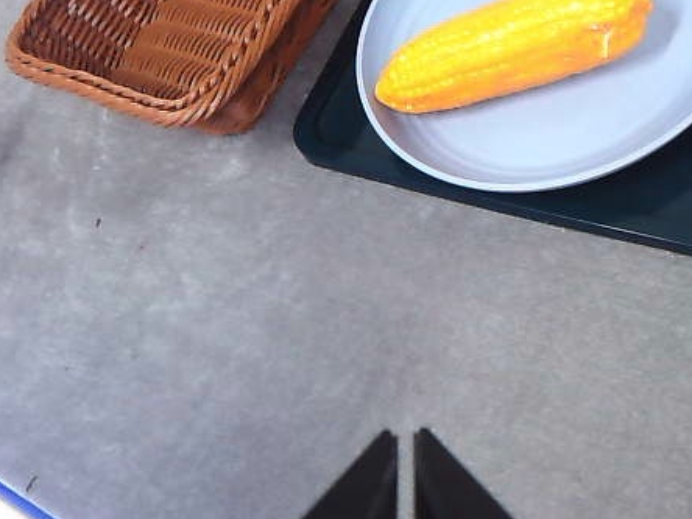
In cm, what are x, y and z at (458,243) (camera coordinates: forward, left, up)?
(34.5, -5.6, 0.8)

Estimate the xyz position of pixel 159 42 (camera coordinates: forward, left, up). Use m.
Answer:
(0.520, 0.131, 0.154)

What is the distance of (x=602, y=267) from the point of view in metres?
0.308

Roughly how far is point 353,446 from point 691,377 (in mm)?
149

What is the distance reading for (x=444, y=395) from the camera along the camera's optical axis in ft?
1.029

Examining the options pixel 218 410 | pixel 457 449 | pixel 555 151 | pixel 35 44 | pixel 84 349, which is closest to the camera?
pixel 457 449

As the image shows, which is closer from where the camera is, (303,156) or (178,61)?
(303,156)

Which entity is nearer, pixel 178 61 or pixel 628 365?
pixel 628 365

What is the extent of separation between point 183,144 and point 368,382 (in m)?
0.219

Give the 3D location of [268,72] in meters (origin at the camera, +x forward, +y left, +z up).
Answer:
(0.421, 0.045, 0.110)

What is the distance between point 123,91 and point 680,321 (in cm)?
32.3

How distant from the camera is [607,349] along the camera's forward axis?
29.1 cm

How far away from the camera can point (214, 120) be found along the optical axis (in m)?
0.416

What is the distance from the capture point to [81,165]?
497 mm

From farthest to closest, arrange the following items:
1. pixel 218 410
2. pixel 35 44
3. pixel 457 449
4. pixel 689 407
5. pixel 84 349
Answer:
pixel 35 44 → pixel 84 349 → pixel 218 410 → pixel 457 449 → pixel 689 407

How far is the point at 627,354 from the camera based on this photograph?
0.940 ft

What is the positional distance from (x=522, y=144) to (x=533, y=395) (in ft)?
0.414

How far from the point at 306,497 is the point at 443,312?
0.350 ft

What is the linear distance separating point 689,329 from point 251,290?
0.221 meters

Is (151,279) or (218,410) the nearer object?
(218,410)

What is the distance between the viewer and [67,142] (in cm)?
51.4

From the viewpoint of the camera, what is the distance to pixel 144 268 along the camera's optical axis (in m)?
0.429

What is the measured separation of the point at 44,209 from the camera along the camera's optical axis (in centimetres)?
49.2
